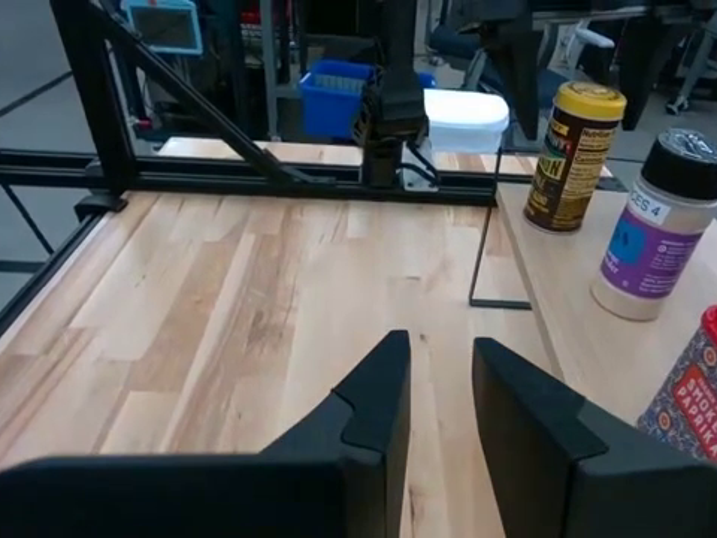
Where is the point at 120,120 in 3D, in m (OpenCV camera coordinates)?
(-0.308, -0.194, 0.655)

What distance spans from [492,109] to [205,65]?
1.612 meters

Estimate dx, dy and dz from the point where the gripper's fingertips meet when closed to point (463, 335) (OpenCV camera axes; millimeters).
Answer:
(91, 49, 386)

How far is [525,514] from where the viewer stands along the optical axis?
73mm

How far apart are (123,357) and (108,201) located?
0.294 meters

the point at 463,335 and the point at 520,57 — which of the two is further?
the point at 463,335

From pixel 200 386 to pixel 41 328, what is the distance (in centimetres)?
18.3

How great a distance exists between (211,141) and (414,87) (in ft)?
1.316

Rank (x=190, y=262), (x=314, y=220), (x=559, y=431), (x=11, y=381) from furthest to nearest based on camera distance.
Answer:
(x=314, y=220)
(x=190, y=262)
(x=11, y=381)
(x=559, y=431)

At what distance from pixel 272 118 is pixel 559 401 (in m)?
2.948

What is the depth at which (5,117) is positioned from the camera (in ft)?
10.013

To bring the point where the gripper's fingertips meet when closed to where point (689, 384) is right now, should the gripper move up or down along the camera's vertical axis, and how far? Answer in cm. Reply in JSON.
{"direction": "down", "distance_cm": 3.1}

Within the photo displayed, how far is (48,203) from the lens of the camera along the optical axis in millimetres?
2059

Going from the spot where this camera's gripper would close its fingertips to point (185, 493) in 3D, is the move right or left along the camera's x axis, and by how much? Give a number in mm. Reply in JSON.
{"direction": "left", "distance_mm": 32}

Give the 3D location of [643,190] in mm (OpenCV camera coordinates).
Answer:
(163, -45, 264)

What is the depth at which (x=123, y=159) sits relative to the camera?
0.683m

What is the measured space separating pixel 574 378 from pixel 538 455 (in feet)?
0.721

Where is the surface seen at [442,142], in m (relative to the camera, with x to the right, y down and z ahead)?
(0.291, -0.429, 1.633)

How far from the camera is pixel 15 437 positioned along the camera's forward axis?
0.398 meters

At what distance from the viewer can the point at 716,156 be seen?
0.241m

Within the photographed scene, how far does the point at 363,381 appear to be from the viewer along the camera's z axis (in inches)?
3.13

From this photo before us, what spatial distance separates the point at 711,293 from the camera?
325 mm

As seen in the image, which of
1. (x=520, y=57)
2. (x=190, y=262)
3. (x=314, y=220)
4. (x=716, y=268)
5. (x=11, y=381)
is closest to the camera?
(x=520, y=57)

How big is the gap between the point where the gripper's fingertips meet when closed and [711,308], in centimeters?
15.4

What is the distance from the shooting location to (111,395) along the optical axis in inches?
16.91

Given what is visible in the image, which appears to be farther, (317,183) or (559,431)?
(317,183)

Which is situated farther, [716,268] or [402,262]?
[402,262]
